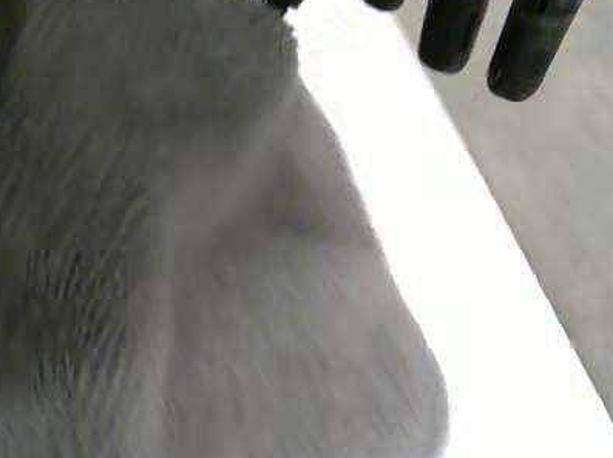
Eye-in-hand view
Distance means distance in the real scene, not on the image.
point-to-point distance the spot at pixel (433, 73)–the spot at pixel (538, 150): 15.7 centimetres.
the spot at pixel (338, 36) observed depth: 61.4 centimetres.
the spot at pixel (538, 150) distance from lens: 66.8 centimetres.
